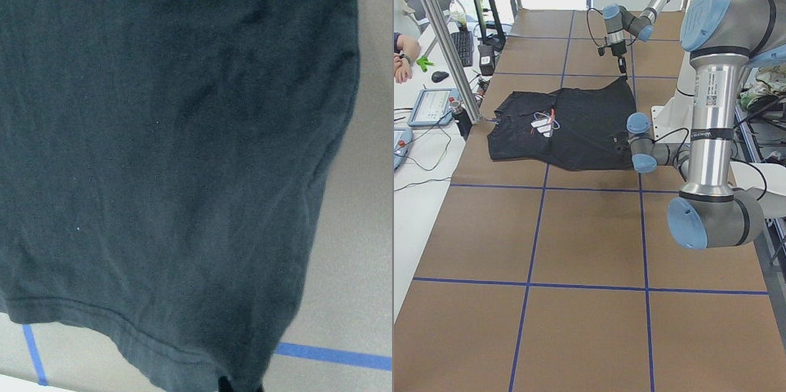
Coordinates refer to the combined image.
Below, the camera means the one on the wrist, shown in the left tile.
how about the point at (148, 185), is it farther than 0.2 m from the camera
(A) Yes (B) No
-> A
